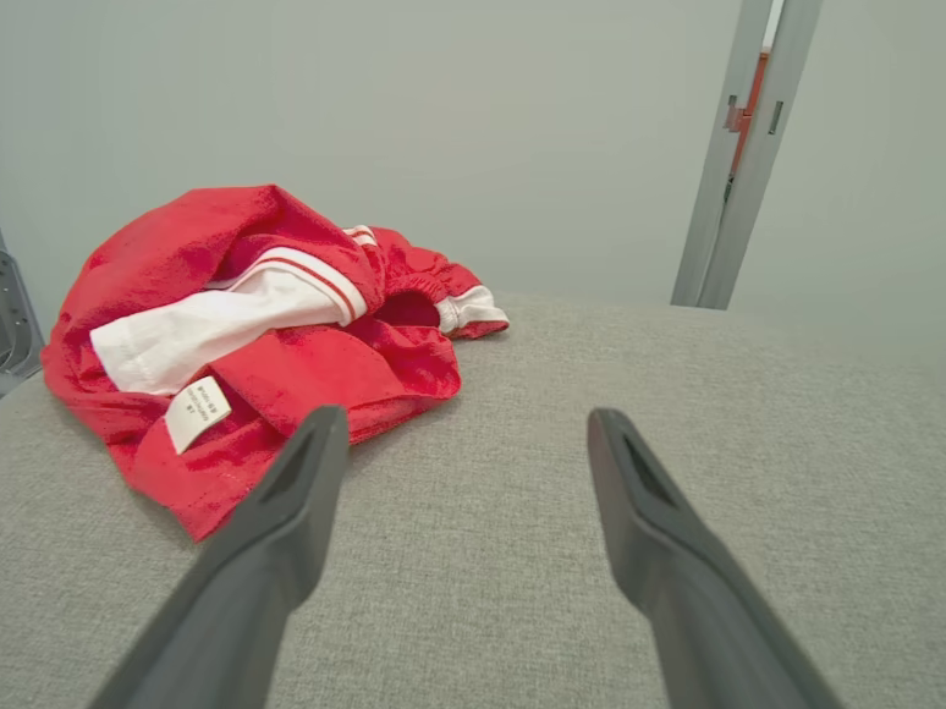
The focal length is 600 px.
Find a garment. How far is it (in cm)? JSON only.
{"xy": [252, 295], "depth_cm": 31.9}
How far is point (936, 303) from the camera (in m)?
0.74
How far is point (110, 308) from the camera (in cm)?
32.6
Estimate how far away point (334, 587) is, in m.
0.23
